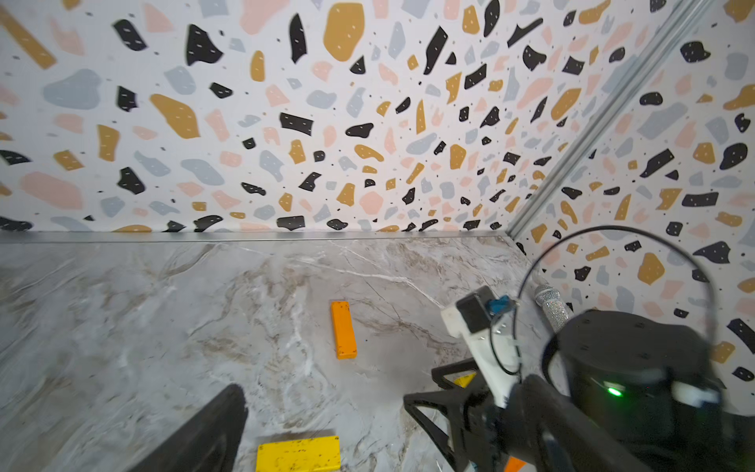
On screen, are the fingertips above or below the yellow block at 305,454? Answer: Above
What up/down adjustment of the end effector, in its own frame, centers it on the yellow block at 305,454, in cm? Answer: 24.1 cm down
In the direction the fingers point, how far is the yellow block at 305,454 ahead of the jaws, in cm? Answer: 10.3 cm
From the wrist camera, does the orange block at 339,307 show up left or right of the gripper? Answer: Left
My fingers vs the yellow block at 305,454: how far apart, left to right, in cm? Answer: 7.6 cm left
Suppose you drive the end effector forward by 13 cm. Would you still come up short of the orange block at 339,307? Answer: Yes
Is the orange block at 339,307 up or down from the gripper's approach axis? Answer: Down
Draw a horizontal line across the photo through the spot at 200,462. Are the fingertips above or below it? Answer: Above
